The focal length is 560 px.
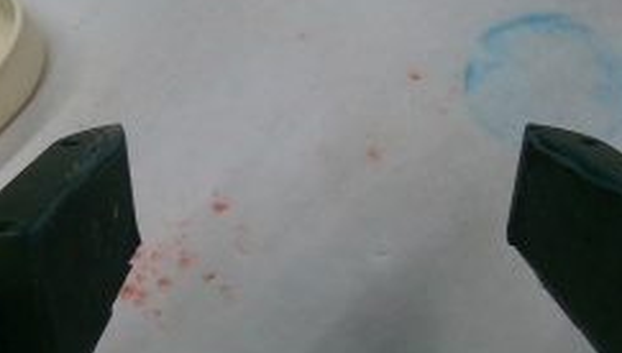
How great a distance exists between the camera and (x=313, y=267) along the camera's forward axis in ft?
0.47

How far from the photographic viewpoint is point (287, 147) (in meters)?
0.16

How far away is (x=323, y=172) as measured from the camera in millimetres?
157

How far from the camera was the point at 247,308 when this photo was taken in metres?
0.14

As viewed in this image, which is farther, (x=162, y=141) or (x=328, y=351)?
(x=162, y=141)

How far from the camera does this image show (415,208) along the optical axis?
146mm

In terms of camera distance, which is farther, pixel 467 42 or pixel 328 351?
pixel 467 42

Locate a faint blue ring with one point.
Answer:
(554, 83)

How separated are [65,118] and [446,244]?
13.3cm

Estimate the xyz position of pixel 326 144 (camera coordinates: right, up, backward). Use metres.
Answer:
(0.004, 0.009, -0.161)

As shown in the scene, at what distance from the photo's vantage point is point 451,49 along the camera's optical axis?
0.17 m

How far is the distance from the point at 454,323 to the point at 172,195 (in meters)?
0.09

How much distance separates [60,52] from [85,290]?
0.15 metres

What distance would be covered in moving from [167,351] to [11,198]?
7.2 cm

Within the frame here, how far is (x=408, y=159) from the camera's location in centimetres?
15.3

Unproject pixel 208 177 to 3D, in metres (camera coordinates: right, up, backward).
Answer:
(-0.030, 0.000, -0.164)

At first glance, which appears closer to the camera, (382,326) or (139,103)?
(382,326)

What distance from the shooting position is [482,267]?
13.4 cm
